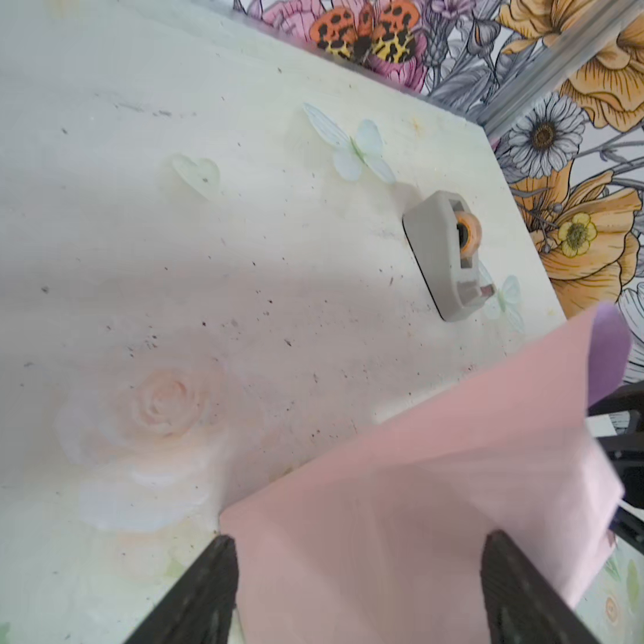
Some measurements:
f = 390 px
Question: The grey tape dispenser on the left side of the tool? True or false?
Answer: False

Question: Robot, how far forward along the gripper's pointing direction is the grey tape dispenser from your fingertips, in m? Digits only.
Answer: 0.315

